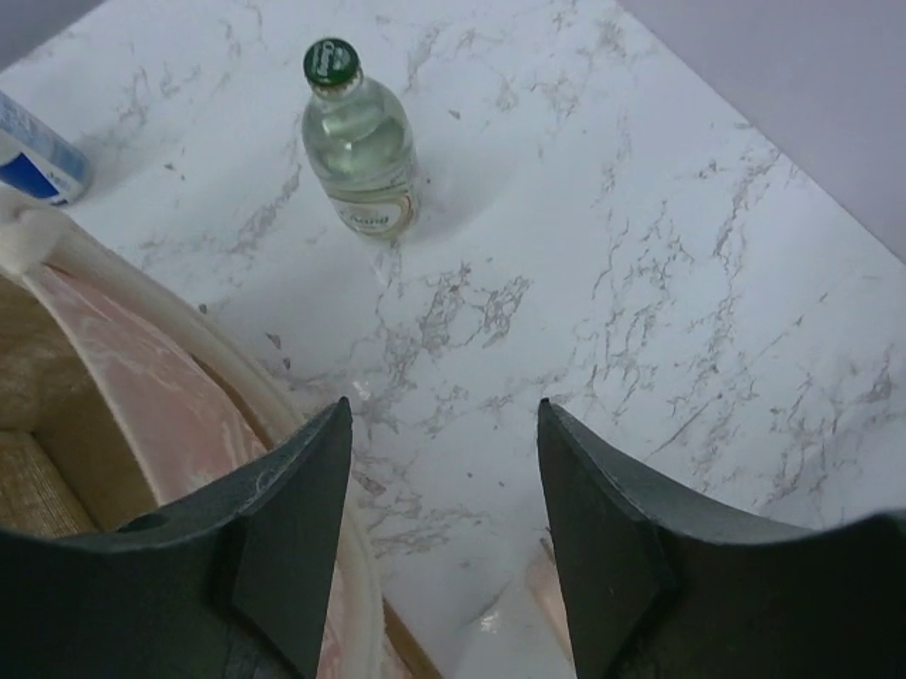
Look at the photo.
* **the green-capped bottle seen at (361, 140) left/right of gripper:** Left
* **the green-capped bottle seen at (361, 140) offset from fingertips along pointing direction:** 20 cm
